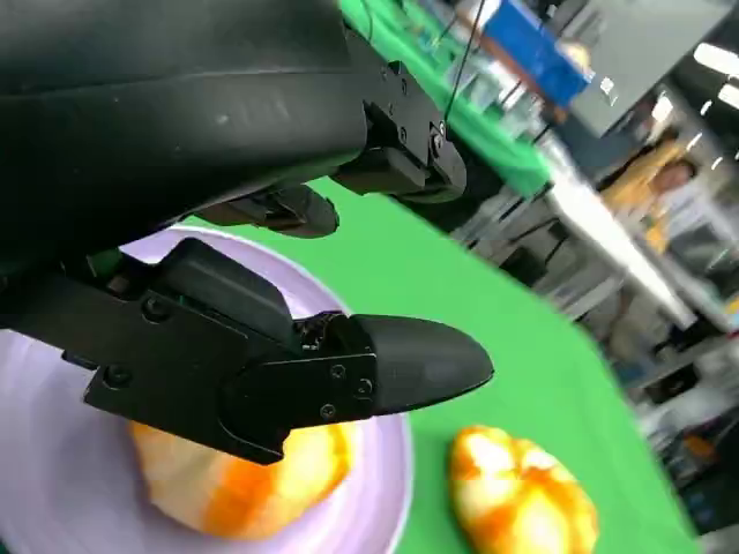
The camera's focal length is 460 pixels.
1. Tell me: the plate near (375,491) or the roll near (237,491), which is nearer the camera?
Should be the roll.
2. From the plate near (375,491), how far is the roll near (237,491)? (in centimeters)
Roughly 9.6 centimeters in a straight line.
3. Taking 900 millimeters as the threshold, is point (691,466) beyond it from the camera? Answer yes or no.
Yes
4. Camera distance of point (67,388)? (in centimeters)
Its depth is about 17.9 centimeters.
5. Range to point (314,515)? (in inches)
8.2 inches, roughly.
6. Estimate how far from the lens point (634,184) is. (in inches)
Roughly 106.8 inches from the viewpoint.
